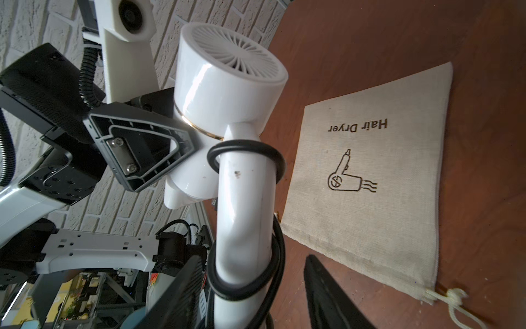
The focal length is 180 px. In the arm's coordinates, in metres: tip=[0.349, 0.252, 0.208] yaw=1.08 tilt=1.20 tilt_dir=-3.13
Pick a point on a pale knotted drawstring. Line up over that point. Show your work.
Pale knotted drawstring: pixel (455, 294)
Spot straight below the gripper: (395, 269)
Gap right in the image ~ 0.041 m
Gap up in the image ~ -0.018 m
Image right, in the arm's axes = (cos(yaw), sin(yaw)) = (cos(1.08), sin(1.08)) = (0.471, 0.882)
Image up, in the arm's axes = (-sin(yaw), cos(yaw)) = (-0.882, 0.471)
Move = gap right * image right + gap up * image up = 0.041 * (0.471, 0.882) + (-0.018) * (-0.882, 0.471) = (0.035, 0.028) m
Target = tip + move = (0.349, 0.252) + (0.035, 0.028) = (0.384, 0.280) m
Length of the move = sqrt(0.035**2 + 0.028**2) = 0.045 m
Lined up before moving (within 0.02 m)? 0.045 >= 0.02, so no
